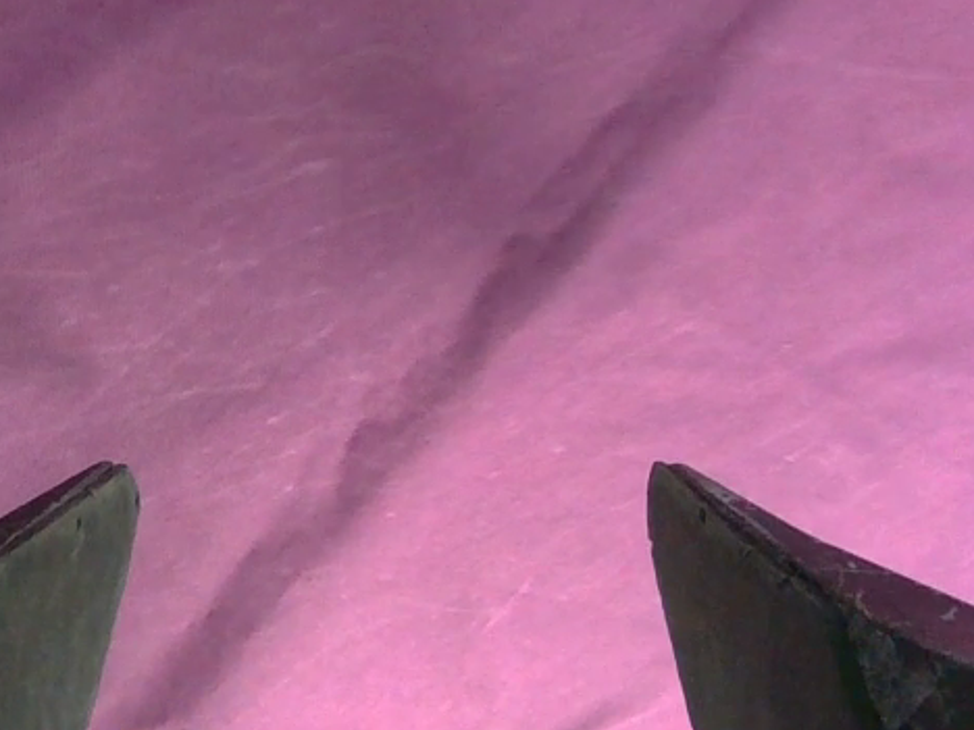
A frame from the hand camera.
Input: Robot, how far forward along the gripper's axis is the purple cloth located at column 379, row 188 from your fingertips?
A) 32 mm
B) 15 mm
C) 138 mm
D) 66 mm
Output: A
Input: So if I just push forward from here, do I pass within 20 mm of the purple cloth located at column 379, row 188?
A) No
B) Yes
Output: A
